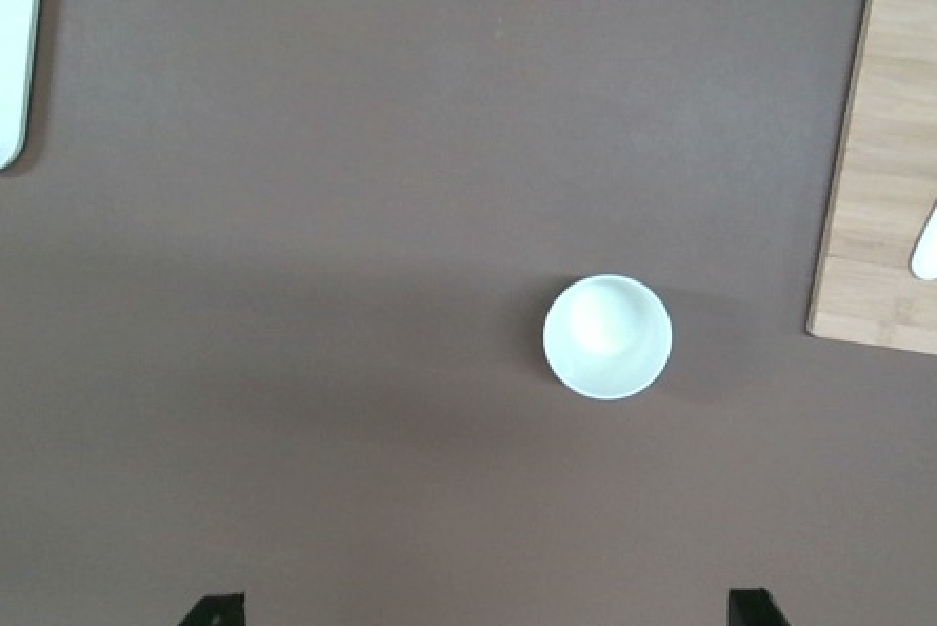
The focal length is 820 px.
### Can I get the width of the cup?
roughly 7.9 cm

